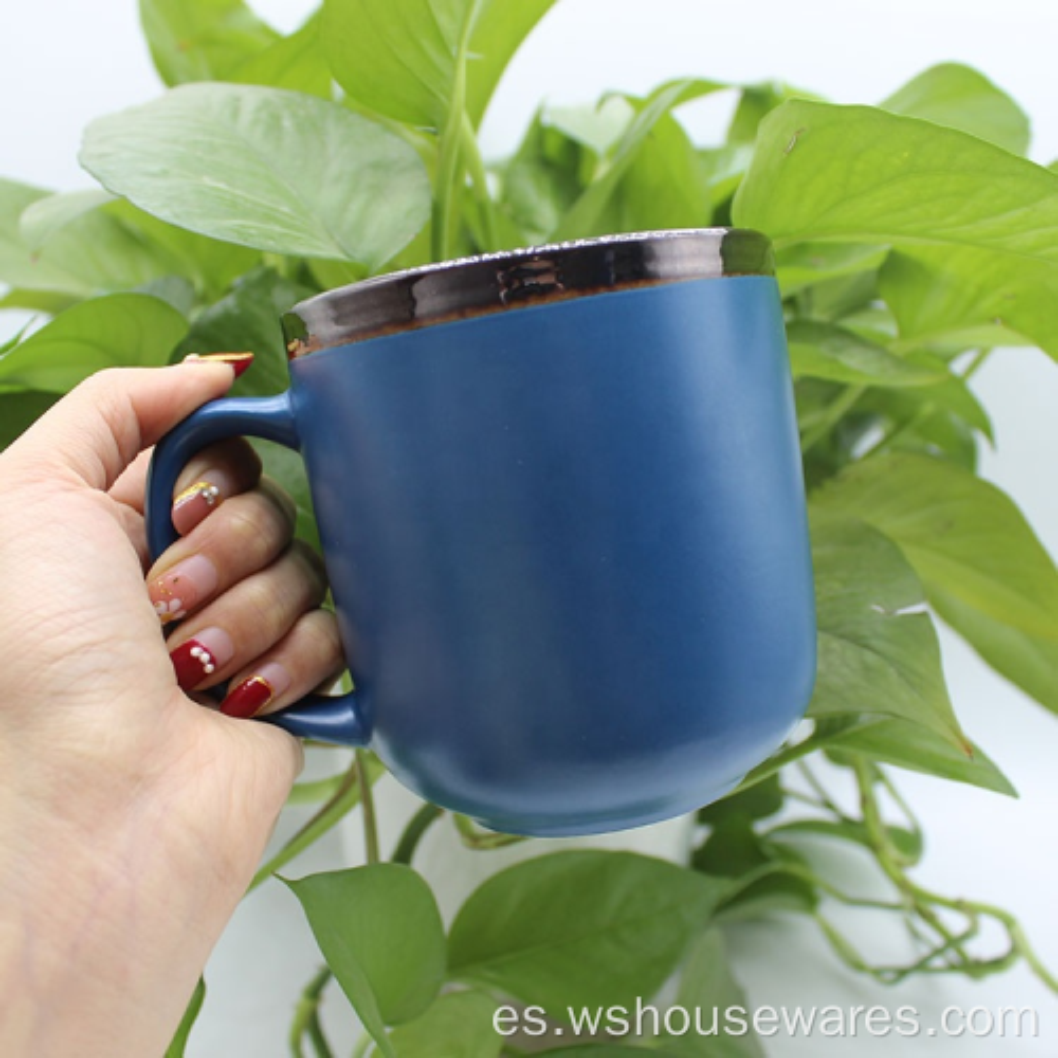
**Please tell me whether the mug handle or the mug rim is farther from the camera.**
The mug handle

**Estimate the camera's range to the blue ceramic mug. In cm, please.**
29.0 cm

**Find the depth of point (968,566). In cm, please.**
42.7 cm

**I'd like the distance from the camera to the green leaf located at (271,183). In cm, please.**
35.1 cm

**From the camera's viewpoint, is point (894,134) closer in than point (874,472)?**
Yes

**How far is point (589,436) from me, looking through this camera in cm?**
28.9 cm

